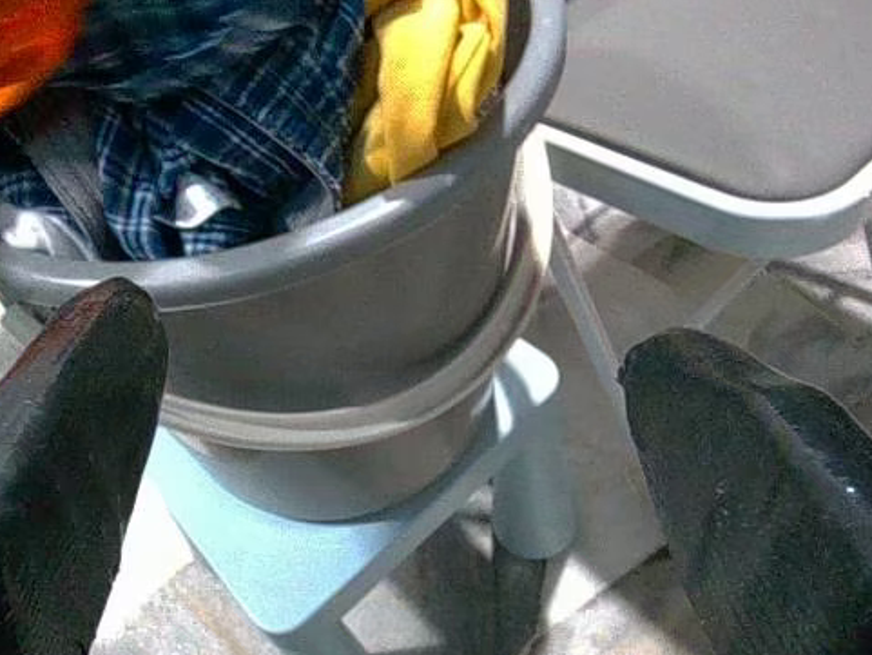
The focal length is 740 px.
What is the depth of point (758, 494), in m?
0.073
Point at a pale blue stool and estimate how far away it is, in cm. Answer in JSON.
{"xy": [336, 547], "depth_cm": 53.1}
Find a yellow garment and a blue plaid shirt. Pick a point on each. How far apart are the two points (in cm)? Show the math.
Yellow garment: at (417, 20), depth ≈ 26.7 cm
Blue plaid shirt: at (225, 77), depth ≈ 26.0 cm
Difference across the image ≈ 7.3 cm
Depth difference = 26.7 − 26.0 = 0.7 cm
Distance = √(difference across the image² + depth difference²) = √(7.3² + 0.7²) = 7.3 cm
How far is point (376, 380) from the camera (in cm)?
33.7
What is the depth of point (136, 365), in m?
0.093
